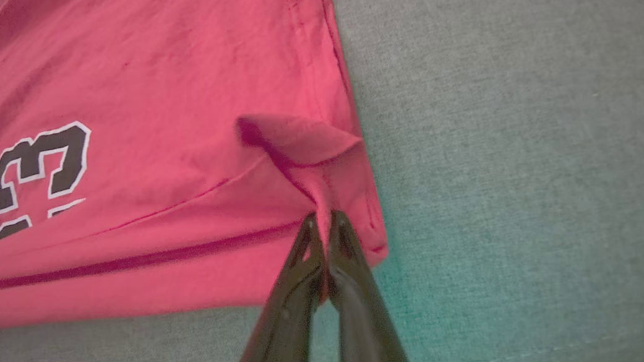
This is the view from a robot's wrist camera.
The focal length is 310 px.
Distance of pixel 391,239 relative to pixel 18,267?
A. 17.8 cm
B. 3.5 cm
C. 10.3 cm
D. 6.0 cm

A

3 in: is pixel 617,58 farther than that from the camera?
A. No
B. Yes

B

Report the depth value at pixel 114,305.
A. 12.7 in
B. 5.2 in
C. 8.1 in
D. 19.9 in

B

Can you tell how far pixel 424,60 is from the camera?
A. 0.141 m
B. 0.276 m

A

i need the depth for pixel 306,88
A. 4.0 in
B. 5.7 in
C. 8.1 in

B

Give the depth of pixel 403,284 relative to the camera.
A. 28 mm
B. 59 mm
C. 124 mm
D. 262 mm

C

